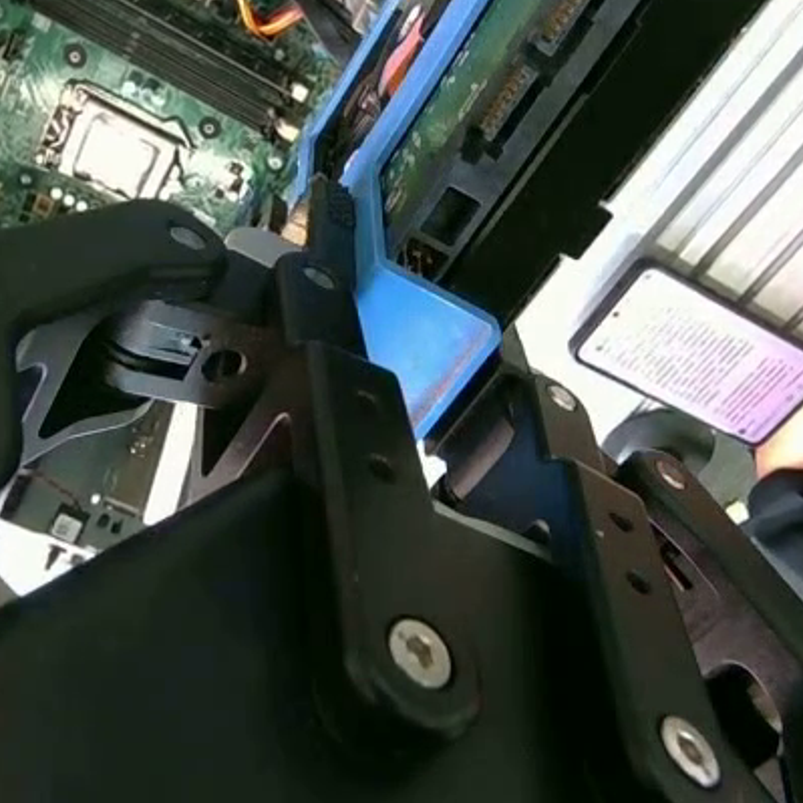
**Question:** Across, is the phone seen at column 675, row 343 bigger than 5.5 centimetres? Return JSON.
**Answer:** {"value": true}

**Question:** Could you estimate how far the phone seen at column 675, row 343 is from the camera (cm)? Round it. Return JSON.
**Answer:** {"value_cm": 49}

